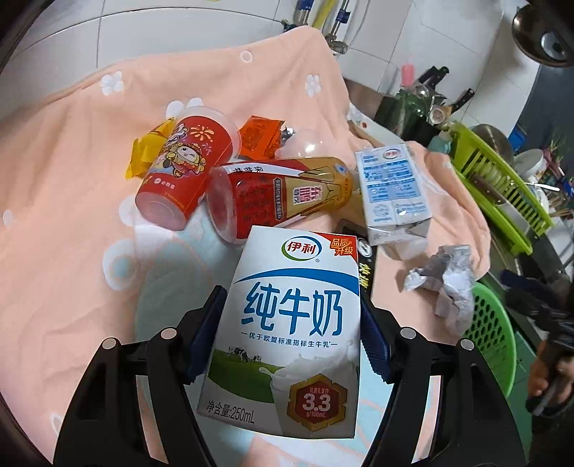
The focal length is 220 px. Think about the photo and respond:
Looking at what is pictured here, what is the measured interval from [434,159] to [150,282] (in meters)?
0.65

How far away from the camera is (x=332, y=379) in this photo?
0.237 ft

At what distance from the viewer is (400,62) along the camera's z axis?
0.48m

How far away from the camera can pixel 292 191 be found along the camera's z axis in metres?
0.18

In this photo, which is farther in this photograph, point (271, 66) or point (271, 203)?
point (271, 66)

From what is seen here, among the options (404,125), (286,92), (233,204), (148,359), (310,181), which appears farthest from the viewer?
(404,125)

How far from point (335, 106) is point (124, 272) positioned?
46.2cm

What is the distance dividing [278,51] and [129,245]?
0.39 meters

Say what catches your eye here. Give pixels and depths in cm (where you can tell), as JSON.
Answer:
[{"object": "red cup", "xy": [186, 169], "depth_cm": 17.3}, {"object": "peach towel", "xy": [71, 215]}, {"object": "small white-blue carton", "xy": [391, 190], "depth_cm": 19.8}, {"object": "red-gold bottle", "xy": [283, 194], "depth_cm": 17.7}]

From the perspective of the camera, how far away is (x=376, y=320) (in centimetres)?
8.5

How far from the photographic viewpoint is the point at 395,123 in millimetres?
574

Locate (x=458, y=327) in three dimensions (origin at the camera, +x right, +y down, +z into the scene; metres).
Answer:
(0.195, 0.109, 0.180)

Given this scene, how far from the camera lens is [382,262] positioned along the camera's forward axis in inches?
9.24

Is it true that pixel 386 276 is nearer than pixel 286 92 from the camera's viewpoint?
Yes

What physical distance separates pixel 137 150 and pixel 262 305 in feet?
0.66

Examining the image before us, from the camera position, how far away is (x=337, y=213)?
0.879 feet

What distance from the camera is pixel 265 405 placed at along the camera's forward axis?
64 millimetres

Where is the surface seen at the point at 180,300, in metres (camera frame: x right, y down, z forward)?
(-0.086, 0.055, 0.156)
